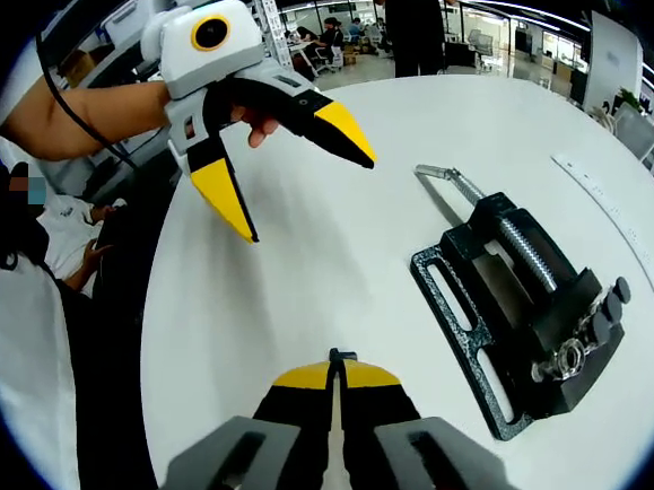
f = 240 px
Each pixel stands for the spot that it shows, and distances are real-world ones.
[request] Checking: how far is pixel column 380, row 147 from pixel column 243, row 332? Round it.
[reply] Best guess: 26 cm.
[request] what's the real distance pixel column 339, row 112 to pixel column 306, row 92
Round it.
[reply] Somewhere around 3 cm.
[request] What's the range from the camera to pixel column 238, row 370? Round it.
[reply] Around 15 cm.
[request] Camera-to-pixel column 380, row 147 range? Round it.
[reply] 28 cm.
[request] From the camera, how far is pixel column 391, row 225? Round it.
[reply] 20 cm.
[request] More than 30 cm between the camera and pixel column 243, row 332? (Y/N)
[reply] N.
